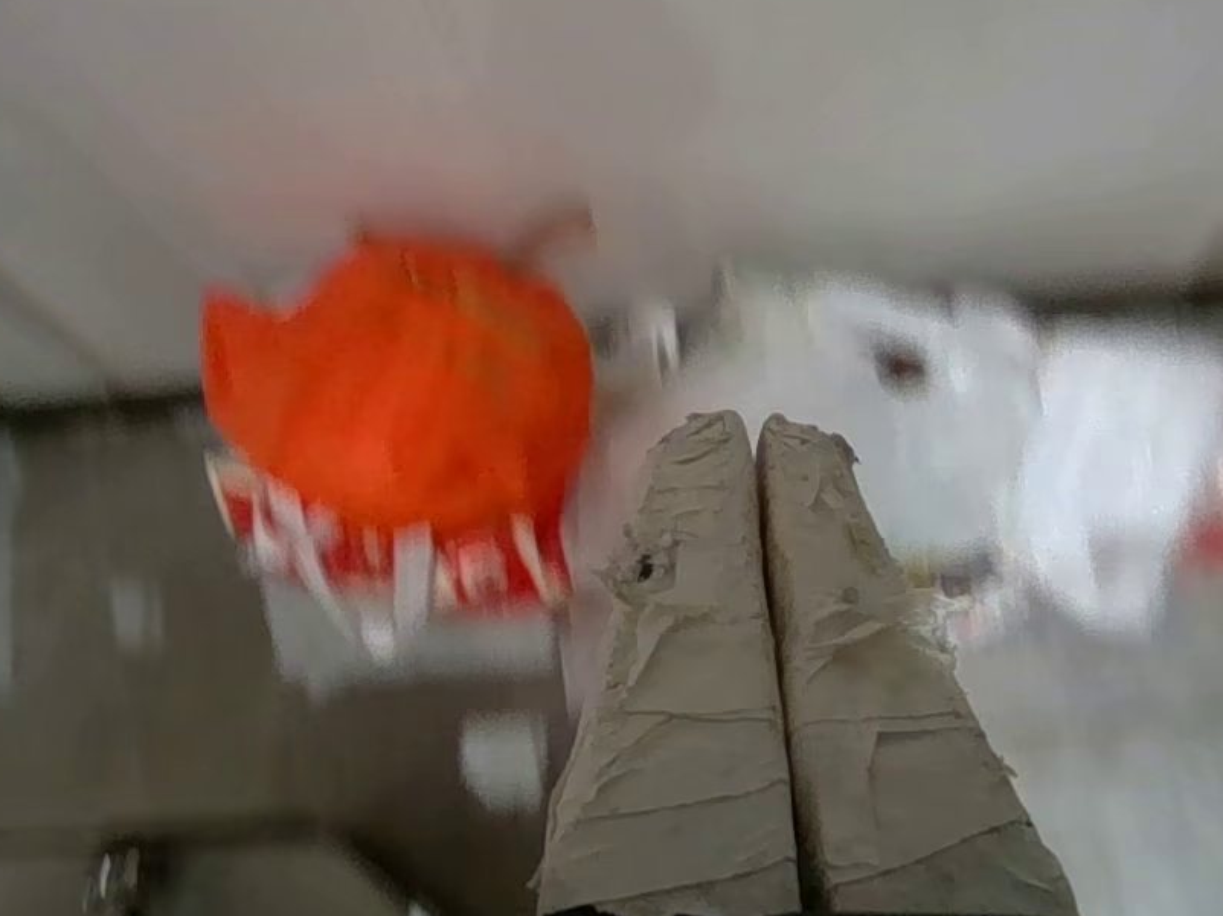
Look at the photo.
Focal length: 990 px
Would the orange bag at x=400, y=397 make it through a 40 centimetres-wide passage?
yes
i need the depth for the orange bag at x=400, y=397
59.6 centimetres
